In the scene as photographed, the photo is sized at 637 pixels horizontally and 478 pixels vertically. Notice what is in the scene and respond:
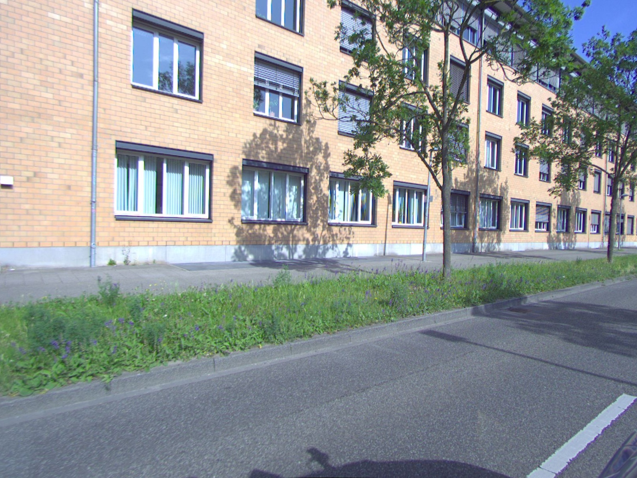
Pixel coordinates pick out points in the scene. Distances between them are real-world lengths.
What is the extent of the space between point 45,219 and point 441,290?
9.62m

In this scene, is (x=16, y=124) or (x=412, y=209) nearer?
(x=16, y=124)

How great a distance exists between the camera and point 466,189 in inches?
844

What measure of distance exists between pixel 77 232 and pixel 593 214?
126 ft

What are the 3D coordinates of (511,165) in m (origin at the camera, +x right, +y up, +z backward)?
(12.06, 4.39, -24.33)

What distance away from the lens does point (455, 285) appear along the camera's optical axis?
8.58 meters

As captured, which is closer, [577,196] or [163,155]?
[163,155]

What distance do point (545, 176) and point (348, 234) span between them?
20558 millimetres

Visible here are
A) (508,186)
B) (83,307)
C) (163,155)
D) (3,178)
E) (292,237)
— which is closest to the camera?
(83,307)

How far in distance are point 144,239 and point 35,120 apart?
12.2ft

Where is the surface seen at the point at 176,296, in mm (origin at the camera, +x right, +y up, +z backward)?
(-2266, -886, -6417)

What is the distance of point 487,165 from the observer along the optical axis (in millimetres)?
22577

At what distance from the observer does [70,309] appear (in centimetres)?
546

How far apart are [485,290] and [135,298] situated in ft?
21.8

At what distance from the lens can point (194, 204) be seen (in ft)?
41.9

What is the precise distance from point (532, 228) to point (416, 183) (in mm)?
12764

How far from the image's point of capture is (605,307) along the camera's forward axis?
808 centimetres

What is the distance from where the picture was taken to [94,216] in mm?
10357

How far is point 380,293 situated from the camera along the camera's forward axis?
803 centimetres

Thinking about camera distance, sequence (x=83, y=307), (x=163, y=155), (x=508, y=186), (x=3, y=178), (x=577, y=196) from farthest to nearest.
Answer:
(x=577, y=196) > (x=508, y=186) > (x=163, y=155) > (x=3, y=178) > (x=83, y=307)

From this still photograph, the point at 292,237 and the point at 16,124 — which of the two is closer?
the point at 16,124

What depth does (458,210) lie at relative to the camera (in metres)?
21.5

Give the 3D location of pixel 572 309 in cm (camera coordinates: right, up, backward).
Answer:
(515, -138, -788)
